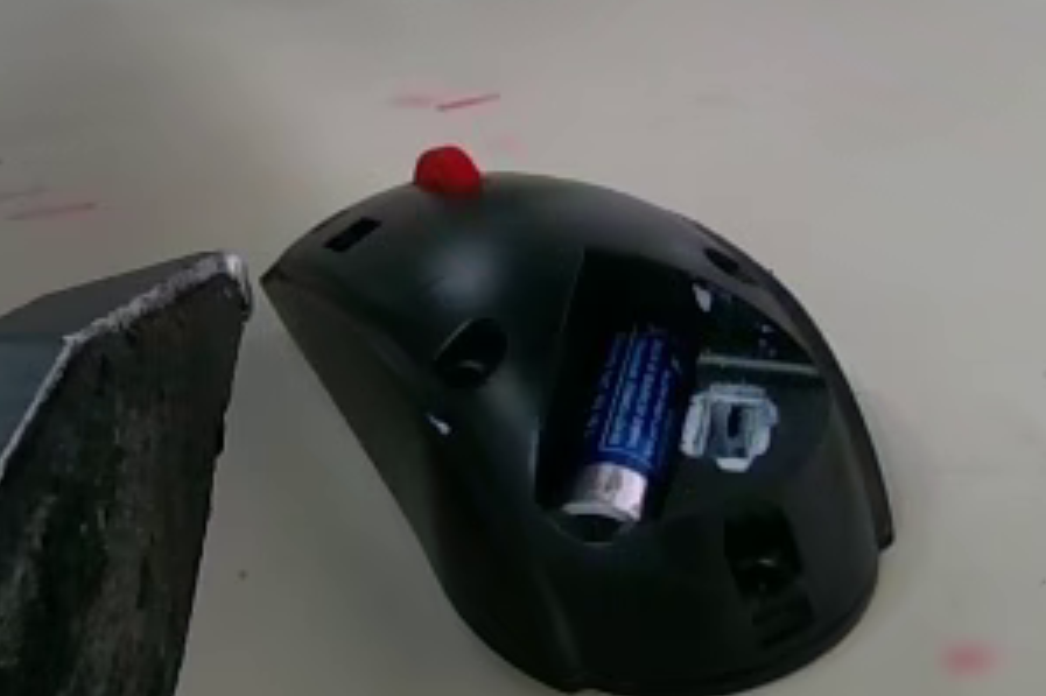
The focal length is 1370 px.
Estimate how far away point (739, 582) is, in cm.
16.2
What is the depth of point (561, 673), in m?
0.162
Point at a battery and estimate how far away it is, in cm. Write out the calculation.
Pixel: (641, 375)
Opposite edges: (590, 418), (674, 442)
Apparent size = √((674 − 590)² + (442 − 418)²) = 87 px
True size ≈ 1.1 cm
Depth = focal length × true size ÷ apparent size = 1370 × 1.1 ÷ 87 = 17.3 cm
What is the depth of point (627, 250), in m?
0.190
